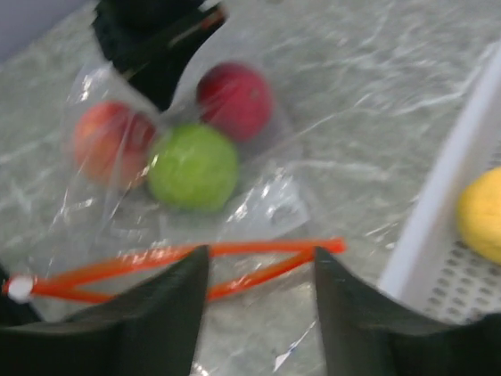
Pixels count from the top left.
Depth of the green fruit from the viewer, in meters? 0.294
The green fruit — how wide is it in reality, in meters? 0.078
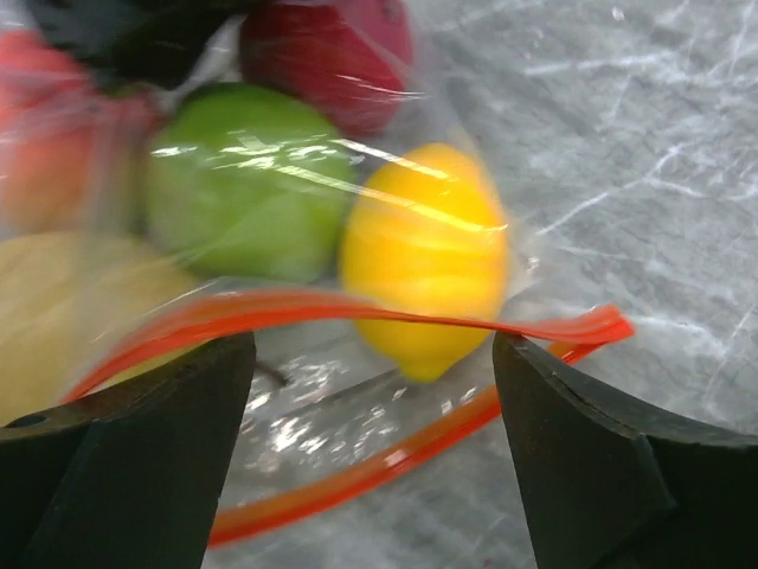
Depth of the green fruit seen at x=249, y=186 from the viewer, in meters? 0.168
